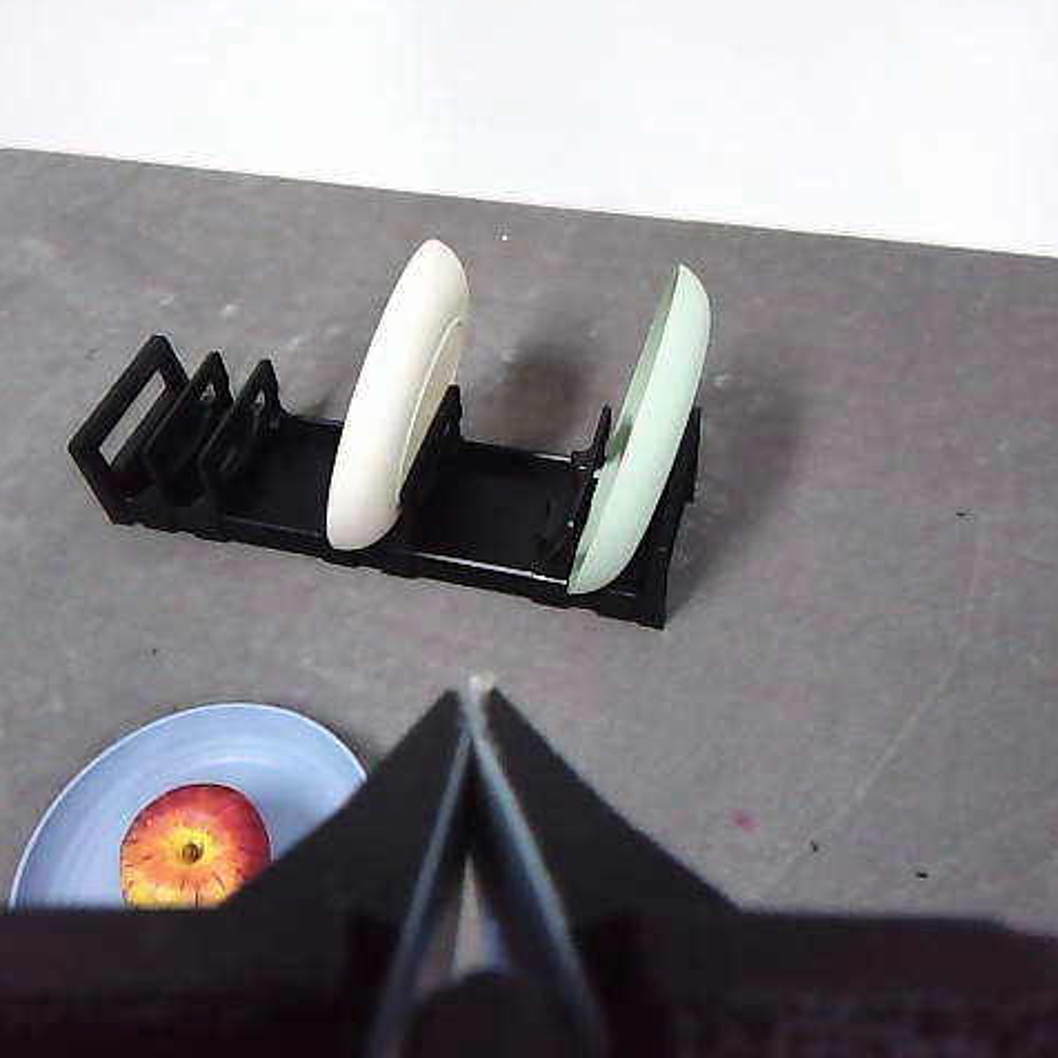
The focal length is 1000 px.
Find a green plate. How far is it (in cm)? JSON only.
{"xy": [641, 436], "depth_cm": 48.9}
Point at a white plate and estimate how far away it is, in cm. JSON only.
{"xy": [396, 427], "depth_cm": 53.7}
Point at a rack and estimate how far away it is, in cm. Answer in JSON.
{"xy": [481, 527], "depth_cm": 67.0}
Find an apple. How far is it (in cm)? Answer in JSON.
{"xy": [198, 847], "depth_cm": 50.5}
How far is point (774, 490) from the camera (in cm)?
67.5
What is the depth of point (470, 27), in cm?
81.6
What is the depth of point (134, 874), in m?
0.494
